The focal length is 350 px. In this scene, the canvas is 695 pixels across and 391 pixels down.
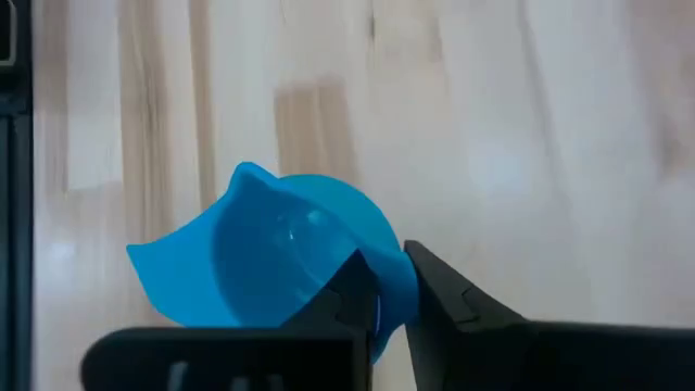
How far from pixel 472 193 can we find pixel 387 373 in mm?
92

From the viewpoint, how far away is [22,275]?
181mm

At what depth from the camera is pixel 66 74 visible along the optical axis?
0.197 metres

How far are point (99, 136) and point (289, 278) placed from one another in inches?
6.07

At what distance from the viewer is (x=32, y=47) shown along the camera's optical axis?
0.658 feet

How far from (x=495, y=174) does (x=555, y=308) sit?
66mm

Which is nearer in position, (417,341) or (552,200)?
(417,341)

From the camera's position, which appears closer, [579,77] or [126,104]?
[579,77]

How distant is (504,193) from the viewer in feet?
0.539

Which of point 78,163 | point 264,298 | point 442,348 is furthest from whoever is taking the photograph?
point 78,163

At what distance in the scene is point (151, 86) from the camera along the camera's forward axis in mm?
190

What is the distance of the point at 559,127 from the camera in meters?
0.166

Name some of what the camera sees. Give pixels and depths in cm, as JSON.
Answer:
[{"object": "light blue cup", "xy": [291, 255], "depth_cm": 11.1}]

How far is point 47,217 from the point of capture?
18.6cm

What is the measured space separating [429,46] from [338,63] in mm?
47

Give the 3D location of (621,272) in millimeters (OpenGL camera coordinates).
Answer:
(119, -32, -155)

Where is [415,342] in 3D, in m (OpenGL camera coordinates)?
(0.015, -0.035, -0.086)

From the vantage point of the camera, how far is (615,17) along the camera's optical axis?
6.68 inches
